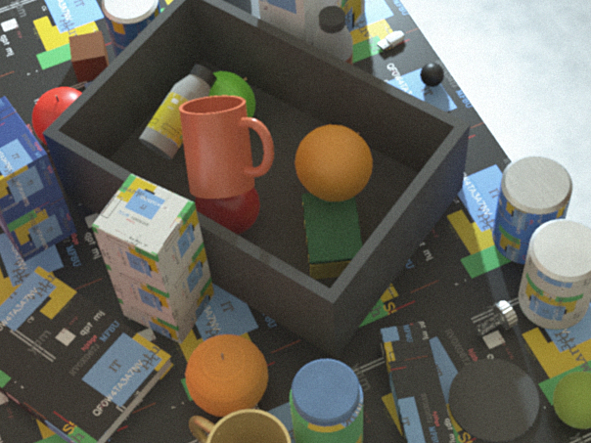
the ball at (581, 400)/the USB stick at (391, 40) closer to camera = the ball
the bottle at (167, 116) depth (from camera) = 1.3 metres
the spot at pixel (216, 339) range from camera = 1.2 metres
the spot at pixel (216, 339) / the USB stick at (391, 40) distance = 0.5 metres
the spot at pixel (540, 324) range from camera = 1.3 metres
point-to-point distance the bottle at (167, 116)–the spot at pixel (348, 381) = 0.4 metres
